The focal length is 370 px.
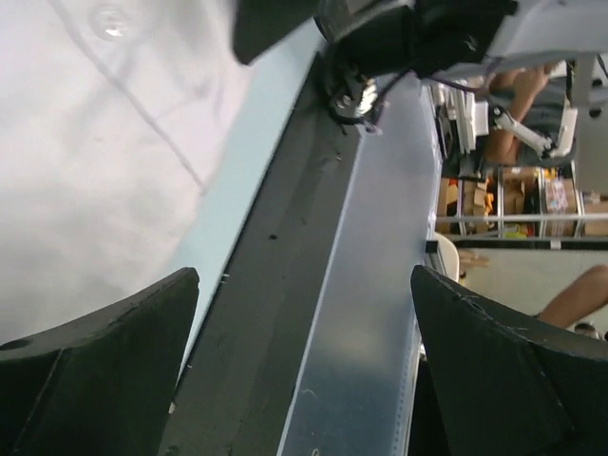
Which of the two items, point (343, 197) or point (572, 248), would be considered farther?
point (572, 248)

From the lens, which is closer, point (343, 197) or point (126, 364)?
point (126, 364)

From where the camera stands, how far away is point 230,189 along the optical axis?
0.228m

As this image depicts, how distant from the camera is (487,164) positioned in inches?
60.36

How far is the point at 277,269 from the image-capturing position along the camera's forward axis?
272mm

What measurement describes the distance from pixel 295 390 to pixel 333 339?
7.6cm

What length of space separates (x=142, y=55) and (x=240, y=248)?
118 mm

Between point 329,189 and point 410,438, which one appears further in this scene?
point 410,438

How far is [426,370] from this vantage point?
2.469 ft

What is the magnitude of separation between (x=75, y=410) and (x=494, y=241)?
4216 mm

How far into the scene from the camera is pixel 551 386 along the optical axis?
0.064 meters

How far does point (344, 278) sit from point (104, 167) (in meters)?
0.266

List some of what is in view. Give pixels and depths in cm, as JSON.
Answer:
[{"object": "white shirt", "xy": [85, 171], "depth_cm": 14.8}]

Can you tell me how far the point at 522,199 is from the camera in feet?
11.654

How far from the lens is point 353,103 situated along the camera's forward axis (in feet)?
1.206

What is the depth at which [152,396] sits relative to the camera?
10.5 cm

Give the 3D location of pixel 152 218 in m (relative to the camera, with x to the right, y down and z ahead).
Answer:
(-0.074, -0.004, 0.177)

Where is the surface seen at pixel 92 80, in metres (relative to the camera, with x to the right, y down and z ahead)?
(-0.087, -0.059, 0.149)
